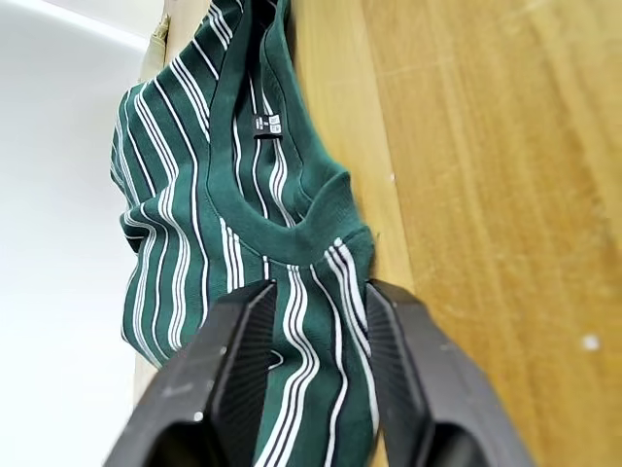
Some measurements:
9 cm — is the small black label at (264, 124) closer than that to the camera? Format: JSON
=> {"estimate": false}
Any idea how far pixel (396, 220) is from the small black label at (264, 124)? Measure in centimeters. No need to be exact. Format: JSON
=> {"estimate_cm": 11}
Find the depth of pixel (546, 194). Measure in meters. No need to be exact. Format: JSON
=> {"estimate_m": 0.07}
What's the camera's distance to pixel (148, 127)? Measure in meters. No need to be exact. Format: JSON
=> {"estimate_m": 0.22}
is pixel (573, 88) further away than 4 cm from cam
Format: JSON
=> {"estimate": true}
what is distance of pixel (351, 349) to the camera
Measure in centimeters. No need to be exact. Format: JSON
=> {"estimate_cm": 11}
